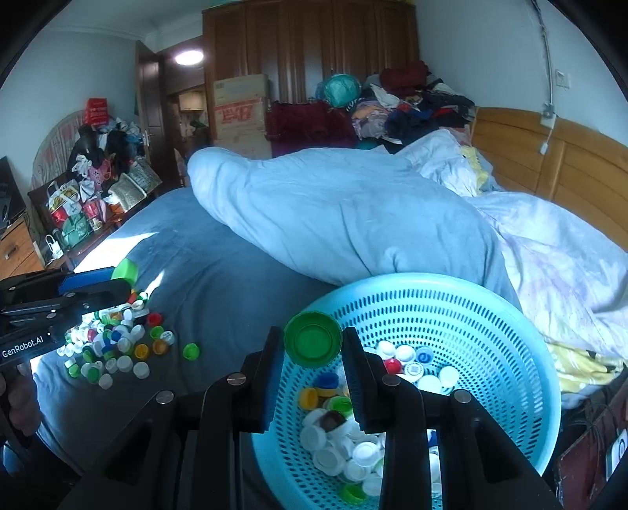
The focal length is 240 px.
> How far does the basket at <451, 298> lie from the point of view of this shot in cm? A rough figure will do.
32
> Guess how far the point at <498, 387> is from the lens. (Unit: cm) A rough figure will do.
24
> what is distance of the rolled pale blue duvet at <334, 220> to the camera
(Unit: cm) A rough figure will do.
62
> closer one? the cardboard box at <240, 110> / the dark green cap at <313, 344>
dark green cap
> Judge whether the point at <380, 393> lies more than 15 cm away from the camera. (Y/N)
N
